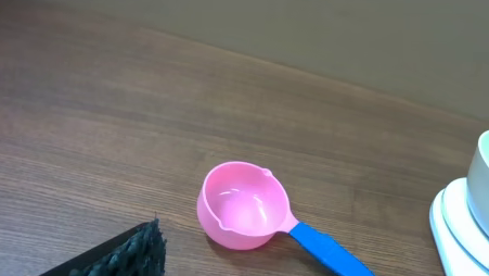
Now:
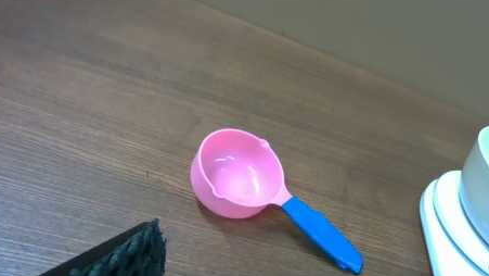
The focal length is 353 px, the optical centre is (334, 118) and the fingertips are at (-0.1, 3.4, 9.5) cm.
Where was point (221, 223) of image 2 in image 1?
[231, 256]
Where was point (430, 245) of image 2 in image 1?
[444, 256]
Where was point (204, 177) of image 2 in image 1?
[210, 212]
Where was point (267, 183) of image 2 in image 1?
[273, 211]
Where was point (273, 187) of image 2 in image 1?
[280, 214]
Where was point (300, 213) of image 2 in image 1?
[309, 238]
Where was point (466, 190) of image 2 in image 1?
[473, 196]
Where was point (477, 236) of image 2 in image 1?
out of view
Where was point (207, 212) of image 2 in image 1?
[216, 246]
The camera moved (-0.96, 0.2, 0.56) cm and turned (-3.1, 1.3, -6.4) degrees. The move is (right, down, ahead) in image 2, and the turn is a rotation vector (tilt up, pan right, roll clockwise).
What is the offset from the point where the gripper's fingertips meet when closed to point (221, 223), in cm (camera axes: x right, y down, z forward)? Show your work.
In image 1: (231, 256)
Lens distortion: small
Without the rotation = (231, 256) rotated by (3.1, -1.3, 6.4) degrees = (211, 223)
Shift in x = 211 - 221 = -10 px
Pixels from centre = 211 - 334 = -123 px
Depth = (focal length * move right - pixels from centre * move ahead) / shift = (353 * (-0.96) - (-123) * 0.56) / (-10) = (-338.88 - (-68.88)) / (-10) = -270 / (-10) = 27.0 cm
Right of the camera = (x - centre x) * depth / focal length = (221 - 334) * 27.0 / 353 = -8.6 cm
Down from the camera = (y - centre y) * depth / focal length = (223 - 118) * 27.0 / 353 = 8.0 cm
From the fingertips = (right, down, depth) - fingertips = (-8.6, 8.0, 27.0) - (-0.1, 3.4, 9.5) = (-8.5, 4.6, 17.5) cm
Between the fingers? no
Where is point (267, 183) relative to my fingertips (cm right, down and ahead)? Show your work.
In image 1: (273, 211)
Lens distortion: small
Without the rotation = (273, 211) rotated by (3.1, -1.3, 6.4) degrees = (257, 184)
Shift in x = 257 - 267 = -10 px
Pixels from centre = 257 - 334 = -77 px
Depth = (focal length * move right - pixels from centre * move ahead) / shift = (353 * (-0.96) - (-77) * 0.56) / (-10) = (-338.88 - (-43.12)) / (-10) = -295.76 / (-10) = 29.6 cm
Right of the camera = (x - centre x) * depth / focal length = (267 - 334) * 29.6 / 353 = -5.6 cm
Down from the camera = (y - centre y) * depth / focal length = (183 - 118) * 29.6 / 353 = 5.5 cm
From the fingertips = (right, down, depth) - fingertips = (-5.6, 5.5, 29.6) - (-0.1, 3.4, 9.5) = (-5.5, 2.1, 20.1) cm
Between the fingers? no
